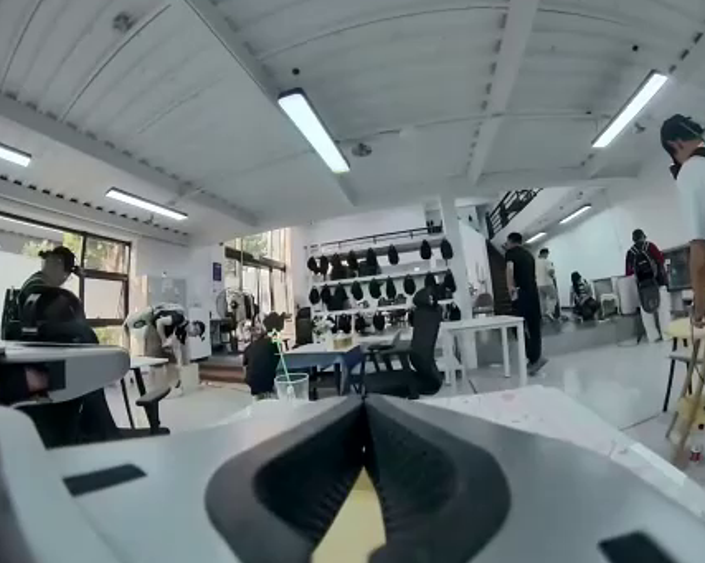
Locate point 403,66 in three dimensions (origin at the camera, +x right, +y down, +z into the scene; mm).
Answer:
(417, -1807, 1674)

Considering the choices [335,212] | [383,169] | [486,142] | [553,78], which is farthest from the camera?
[335,212]

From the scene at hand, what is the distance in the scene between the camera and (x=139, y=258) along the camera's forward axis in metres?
3.838

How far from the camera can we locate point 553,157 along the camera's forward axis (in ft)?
9.661

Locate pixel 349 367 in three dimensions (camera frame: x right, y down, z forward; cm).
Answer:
(-3.5, 81.9, 232.2)

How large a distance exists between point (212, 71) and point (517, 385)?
14.028 feet

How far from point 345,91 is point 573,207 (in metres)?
4.880

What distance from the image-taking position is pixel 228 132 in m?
2.262

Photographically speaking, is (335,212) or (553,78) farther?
(335,212)

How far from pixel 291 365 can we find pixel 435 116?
9.871ft

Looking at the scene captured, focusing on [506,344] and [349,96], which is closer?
[349,96]

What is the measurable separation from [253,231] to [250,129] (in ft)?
8.421

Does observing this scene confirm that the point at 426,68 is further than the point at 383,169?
No

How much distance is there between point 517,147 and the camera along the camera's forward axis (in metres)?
2.800

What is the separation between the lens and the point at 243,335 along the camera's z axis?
16.555 ft

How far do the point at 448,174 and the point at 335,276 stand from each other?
239.5 centimetres

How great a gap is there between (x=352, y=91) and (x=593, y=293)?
5.568 meters

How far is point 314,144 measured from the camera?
216.1cm

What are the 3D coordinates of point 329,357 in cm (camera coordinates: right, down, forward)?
(-22.0, 71.7, 231.2)

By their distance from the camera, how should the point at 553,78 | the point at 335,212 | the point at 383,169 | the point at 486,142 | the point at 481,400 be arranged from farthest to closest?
the point at 335,212 → the point at 383,169 → the point at 486,142 → the point at 553,78 → the point at 481,400

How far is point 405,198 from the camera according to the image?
12.878 feet

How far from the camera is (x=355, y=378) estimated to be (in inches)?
93.15

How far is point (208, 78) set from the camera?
154.7 centimetres
